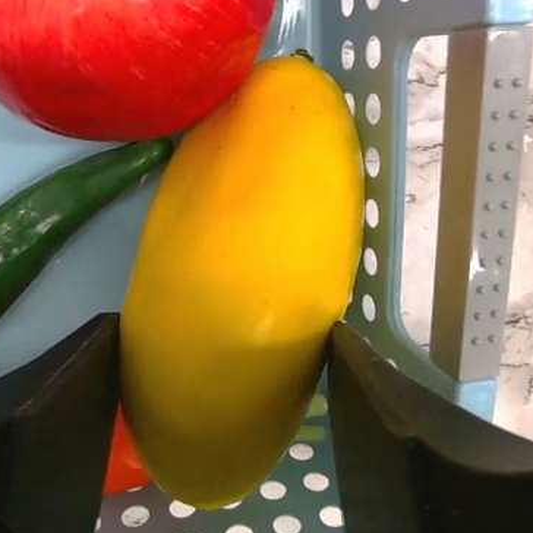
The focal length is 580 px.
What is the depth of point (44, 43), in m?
0.10
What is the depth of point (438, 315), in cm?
14.0
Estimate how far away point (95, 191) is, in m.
0.16
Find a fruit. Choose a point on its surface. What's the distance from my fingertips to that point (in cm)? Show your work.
Where the fingertips would meet: pixel (220, 337), depth ≈ 14.9 cm
Fruit: pixel (249, 246), depth ≈ 12.5 cm
Ahead = object depth - fingertip depth = 12.5 - 14.9 = -2.4 cm
Right of the fingertips ≈ 0.7 cm
Down from the fingertips ≈ -2.3 cm
Straight-line distance = √(ahead² + right² + down²) = √((-2.4)² + 0.7² + (-2.3)²) = 3.4 cm
